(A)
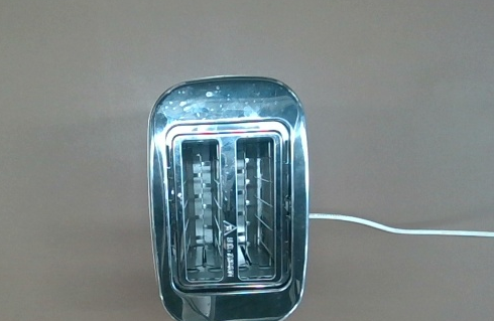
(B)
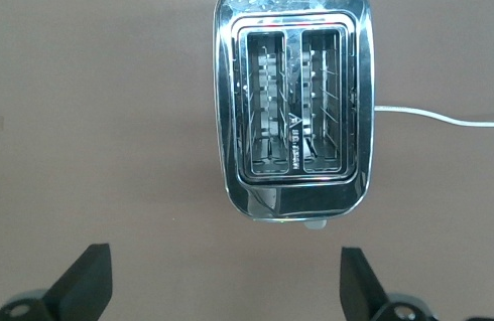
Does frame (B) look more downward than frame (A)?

Yes

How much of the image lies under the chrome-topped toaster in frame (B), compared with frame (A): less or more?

More

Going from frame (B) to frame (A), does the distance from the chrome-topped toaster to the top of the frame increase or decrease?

Increase

